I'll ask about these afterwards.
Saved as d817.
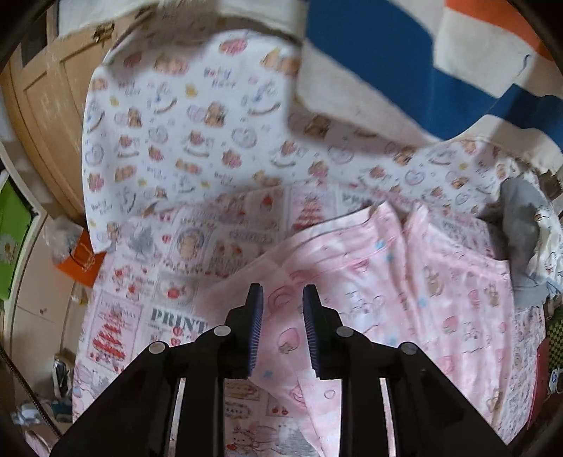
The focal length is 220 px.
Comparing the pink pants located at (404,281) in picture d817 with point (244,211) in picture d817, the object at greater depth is point (244,211) in picture d817.
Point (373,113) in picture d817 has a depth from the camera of 134 millimeters.
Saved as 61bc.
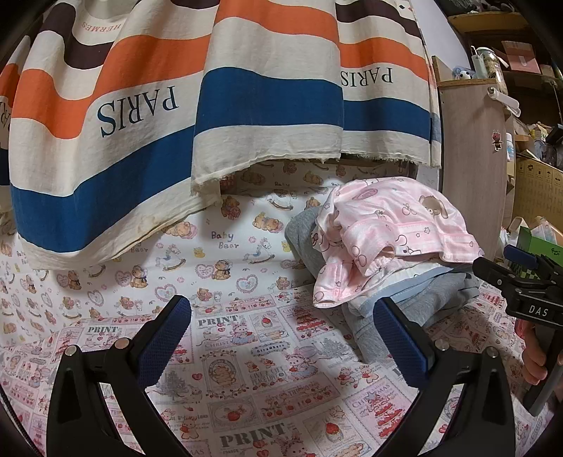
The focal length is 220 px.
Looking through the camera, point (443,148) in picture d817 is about 216 millimeters away.
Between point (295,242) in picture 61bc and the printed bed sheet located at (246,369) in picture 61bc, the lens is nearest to the printed bed sheet located at (246,369) in picture 61bc.
